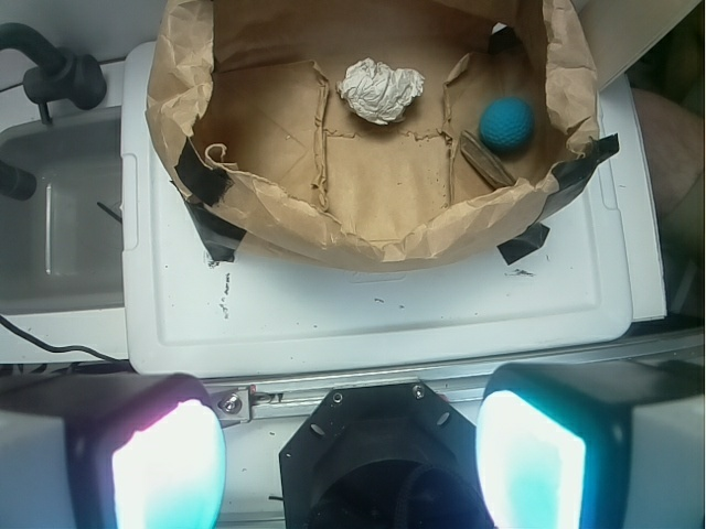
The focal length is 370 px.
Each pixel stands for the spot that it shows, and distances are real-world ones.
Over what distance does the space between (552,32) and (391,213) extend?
0.524ft

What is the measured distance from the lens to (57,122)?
1.154 feet

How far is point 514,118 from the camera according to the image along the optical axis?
265 mm

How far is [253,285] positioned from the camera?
11.90 inches

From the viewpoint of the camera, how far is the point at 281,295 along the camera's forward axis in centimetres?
30.1

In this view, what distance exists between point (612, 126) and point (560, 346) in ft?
0.675

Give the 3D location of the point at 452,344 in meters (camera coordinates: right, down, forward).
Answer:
(0.096, 0.061, 0.295)

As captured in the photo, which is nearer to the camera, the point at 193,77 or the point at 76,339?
the point at 193,77

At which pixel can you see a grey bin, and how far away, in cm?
(54, 214), 41.7 cm

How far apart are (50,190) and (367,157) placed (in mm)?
391

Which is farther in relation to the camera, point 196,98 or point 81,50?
point 81,50

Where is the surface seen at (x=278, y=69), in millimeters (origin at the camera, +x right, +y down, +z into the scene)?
(-49, -173, 308)

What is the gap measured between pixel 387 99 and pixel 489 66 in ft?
0.337

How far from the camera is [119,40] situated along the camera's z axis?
12.73 inches

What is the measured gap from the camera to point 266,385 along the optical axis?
29.5 centimetres

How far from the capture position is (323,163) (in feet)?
0.993

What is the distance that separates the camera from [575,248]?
301mm
